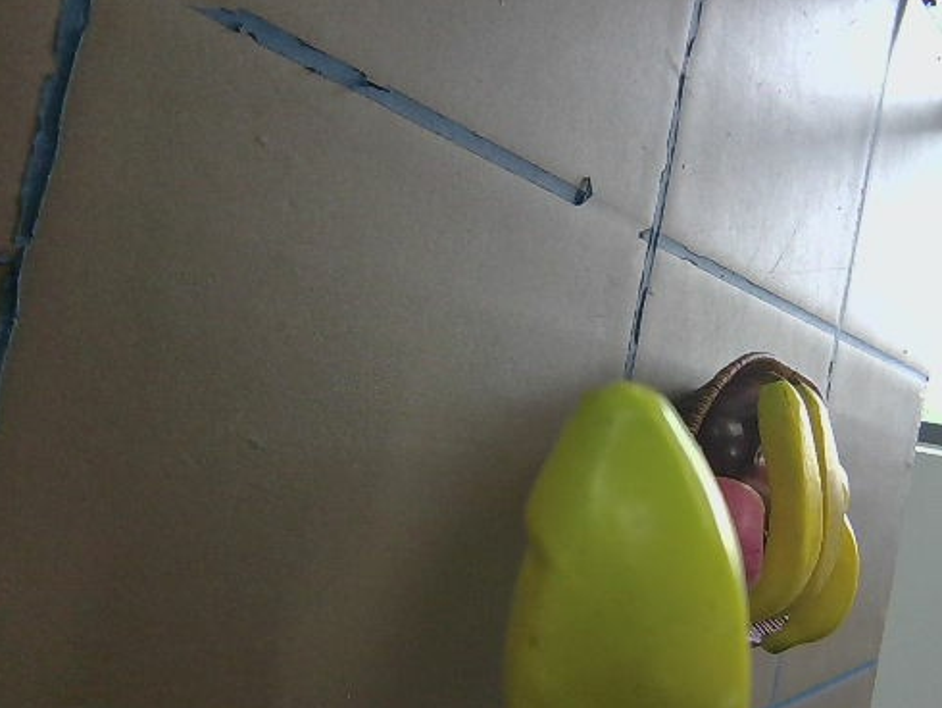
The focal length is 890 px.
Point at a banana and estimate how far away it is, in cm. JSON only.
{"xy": [627, 657], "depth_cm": 12.8}
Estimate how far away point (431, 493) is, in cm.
46.9
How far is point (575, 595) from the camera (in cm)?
13.0
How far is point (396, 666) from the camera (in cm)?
46.3
